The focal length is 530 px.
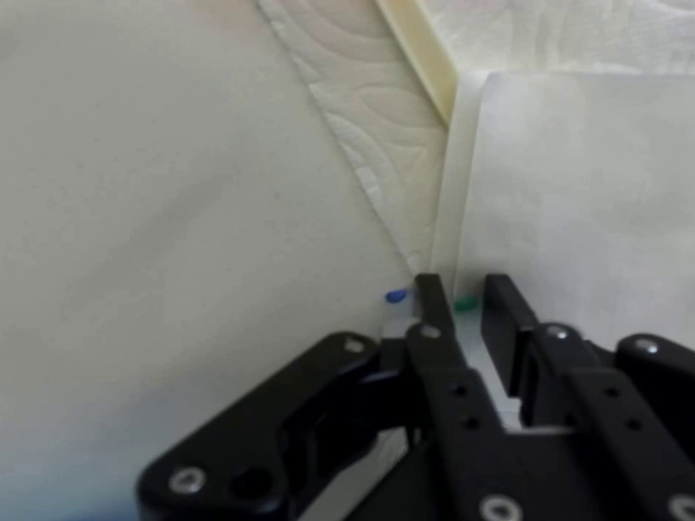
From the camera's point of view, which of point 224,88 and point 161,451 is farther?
point 161,451

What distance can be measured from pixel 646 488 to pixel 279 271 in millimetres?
123

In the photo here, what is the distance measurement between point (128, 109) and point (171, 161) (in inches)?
0.70

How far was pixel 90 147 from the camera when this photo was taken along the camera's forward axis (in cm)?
15.6

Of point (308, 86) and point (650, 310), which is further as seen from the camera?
point (650, 310)

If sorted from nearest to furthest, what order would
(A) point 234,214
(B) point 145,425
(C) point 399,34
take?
(C) point 399,34
(A) point 234,214
(B) point 145,425

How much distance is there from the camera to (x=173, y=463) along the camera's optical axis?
3.51 inches

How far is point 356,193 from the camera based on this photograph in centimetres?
16.1

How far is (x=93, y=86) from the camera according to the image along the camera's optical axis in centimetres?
14.8

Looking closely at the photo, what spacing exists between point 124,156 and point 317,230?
0.06m

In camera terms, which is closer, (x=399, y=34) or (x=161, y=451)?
(x=399, y=34)

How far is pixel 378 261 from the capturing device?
0.17 m

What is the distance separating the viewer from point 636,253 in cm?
16.8

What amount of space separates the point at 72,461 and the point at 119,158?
0.13 m

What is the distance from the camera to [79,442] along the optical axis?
21.0 centimetres

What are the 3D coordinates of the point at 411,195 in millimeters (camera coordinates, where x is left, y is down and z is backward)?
(-20, -20, -161)

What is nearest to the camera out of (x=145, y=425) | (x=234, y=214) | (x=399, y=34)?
(x=399, y=34)

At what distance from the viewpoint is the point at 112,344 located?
0.619 feet

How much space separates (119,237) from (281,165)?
0.189 ft

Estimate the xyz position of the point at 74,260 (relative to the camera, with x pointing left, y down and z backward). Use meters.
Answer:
(0.088, 0.000, -0.173)

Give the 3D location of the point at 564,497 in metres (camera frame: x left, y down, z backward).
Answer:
(-0.034, 0.037, -0.082)

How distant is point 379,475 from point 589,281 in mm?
111

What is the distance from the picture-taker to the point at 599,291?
0.17 m
